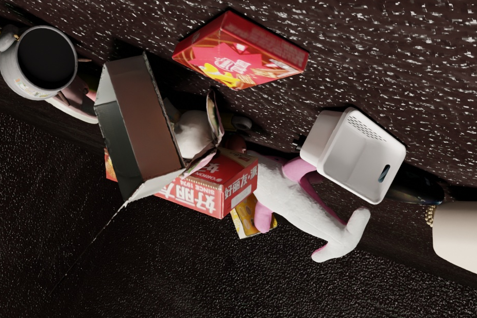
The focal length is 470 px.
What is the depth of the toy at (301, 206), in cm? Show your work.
Endpoints: (247, 151), (370, 218)
Actual size ≈ 26.3 cm
Size in pixels = √((370 - 247)² + (218 - 151)²) = 140 px
Depth = focal length × actual size / size in pixels = 470 × 26.3 / 140 = 88.3 cm
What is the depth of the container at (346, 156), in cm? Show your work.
Endpoints: (312, 126), (395, 175)
Actual size ≈ 11.5 cm
Size in pixels = √((395 - 312)² + (175 - 126)²) = 96 px
Depth = focal length × actual size / size in pixels = 470 × 11.5 / 96 = 56.3 cm
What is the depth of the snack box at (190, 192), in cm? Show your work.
Endpoints: (106, 177), (256, 177)
Actual size ≈ 24.5 cm
Size in pixels = 256 - 106 = 150 px
Depth = focal length × actual size / size in pixels = 470 × 24.5 / 150 = 76.8 cm
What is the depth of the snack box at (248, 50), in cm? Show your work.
Endpoints: (204, 25), (300, 73)
Actual size ≈ 10.8 cm
Size in pixels = √((300 - 204)² + (73 - 25)²) = 107 px
Depth = focal length × actual size / size in pixels = 470 × 10.8 / 107 = 47.4 cm
